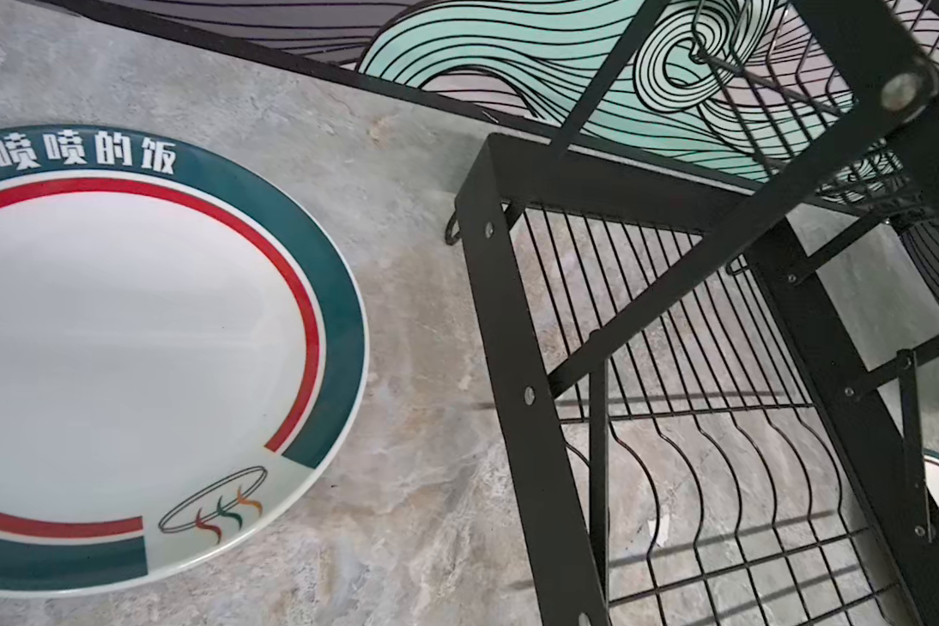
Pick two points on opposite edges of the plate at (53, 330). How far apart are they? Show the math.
Real size ≈ 19.0 cm
Opposite edges: (51, 125), (51, 593)
Apparent size = 593 - 125 = 468 px
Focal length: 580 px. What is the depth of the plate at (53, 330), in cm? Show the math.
Distance = focal length × real size / apparent size = 580 × 19.0 / 468 = 23.5 cm
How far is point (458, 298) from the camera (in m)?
0.352
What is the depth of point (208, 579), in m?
0.226
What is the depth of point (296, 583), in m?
0.239
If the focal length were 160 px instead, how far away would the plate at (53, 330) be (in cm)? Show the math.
Distance = focal length × real size / apparent size = 160 × 19.0 / 468 = 6.5 cm
